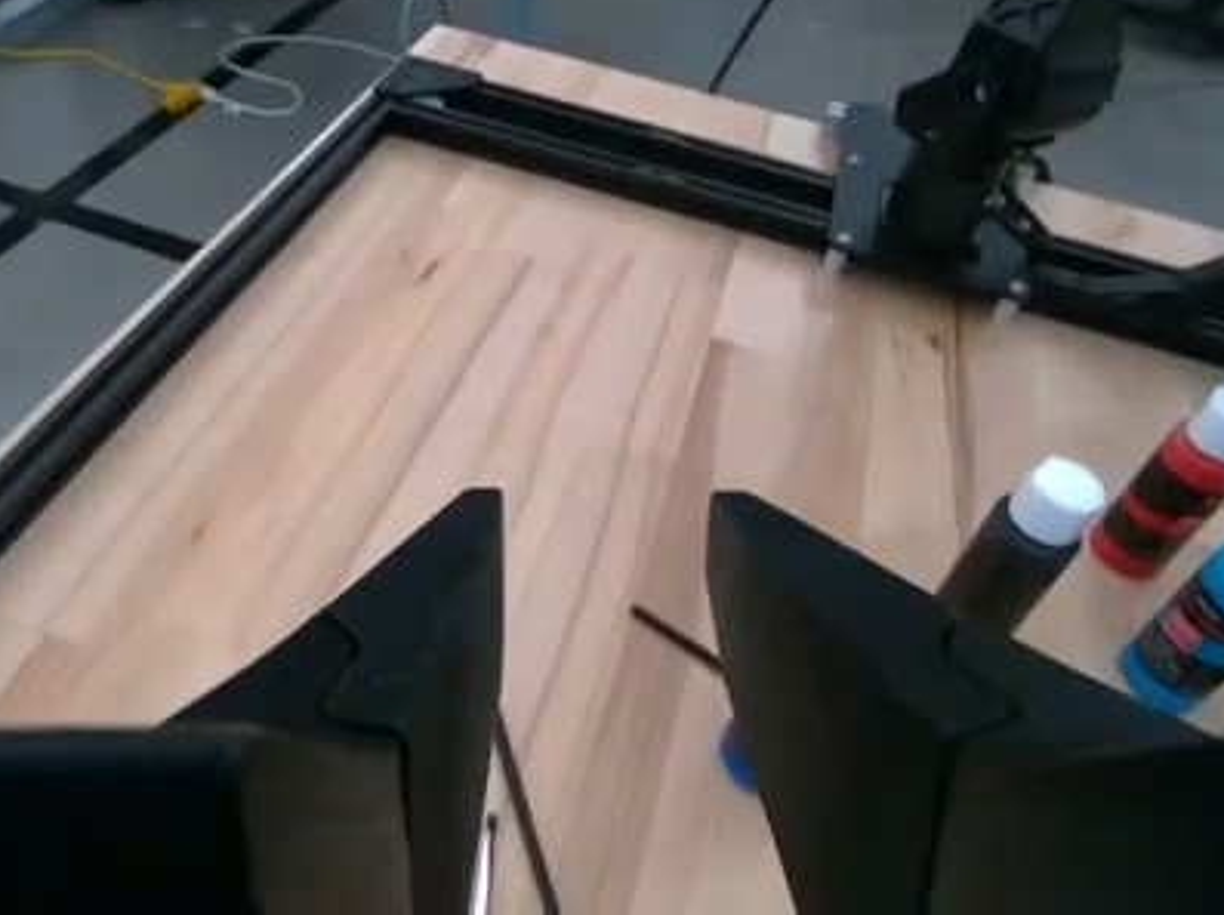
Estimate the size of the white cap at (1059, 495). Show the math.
Physical size ≈ 3.4 cm
Edges: (1029, 537), (1083, 465)
Apparent size = √((1083 − 1029)² + (537 − 465)²) = 90 px
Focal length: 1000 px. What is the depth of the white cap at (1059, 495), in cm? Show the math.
Distance from the camera = focal length × physical size / apparent size = 1000 × 3.4 / 90 = 37.8 cm
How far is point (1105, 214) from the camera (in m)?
0.718
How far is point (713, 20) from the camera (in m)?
3.021
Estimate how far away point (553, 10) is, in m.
2.921
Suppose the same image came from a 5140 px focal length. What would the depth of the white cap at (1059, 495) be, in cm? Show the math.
Distance from the camera = focal length × physical size / apparent size = 5140 × 3.4 / 90 = 194.2 cm
